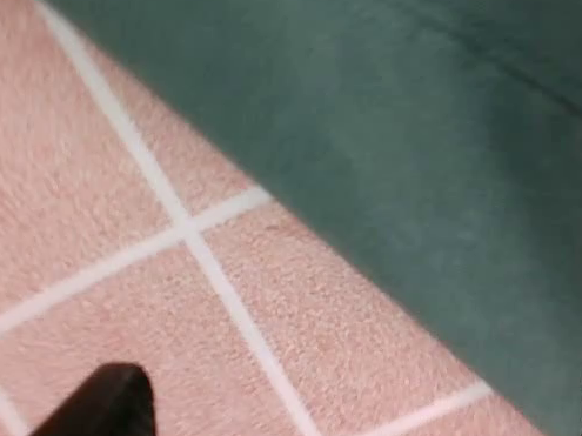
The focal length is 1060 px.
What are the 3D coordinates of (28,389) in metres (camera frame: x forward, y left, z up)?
(0.181, 0.043, -0.028)

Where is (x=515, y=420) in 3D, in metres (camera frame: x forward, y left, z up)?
(0.183, -0.038, -0.035)

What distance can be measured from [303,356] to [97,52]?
0.060 m

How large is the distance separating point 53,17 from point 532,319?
0.089 metres

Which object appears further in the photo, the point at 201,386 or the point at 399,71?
the point at 201,386

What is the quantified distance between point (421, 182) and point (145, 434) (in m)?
0.071

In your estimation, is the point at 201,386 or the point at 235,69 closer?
the point at 235,69

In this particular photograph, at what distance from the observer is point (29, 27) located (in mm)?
161

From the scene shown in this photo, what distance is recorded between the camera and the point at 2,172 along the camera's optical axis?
0.168 m

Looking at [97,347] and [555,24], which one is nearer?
[555,24]

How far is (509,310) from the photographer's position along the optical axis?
173mm

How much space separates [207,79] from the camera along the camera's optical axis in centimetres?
16.0

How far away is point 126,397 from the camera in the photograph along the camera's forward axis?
106 millimetres

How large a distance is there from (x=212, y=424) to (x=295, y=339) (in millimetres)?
21

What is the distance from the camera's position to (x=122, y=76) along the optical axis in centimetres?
16.4

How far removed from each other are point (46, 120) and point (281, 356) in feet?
0.177

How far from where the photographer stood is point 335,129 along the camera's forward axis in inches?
6.40

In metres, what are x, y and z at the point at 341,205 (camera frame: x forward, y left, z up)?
(0.167, -0.008, 0.002)

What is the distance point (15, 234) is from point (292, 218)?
0.044m

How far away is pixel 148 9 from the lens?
0.513 feet

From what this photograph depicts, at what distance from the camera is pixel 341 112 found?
0.529 feet
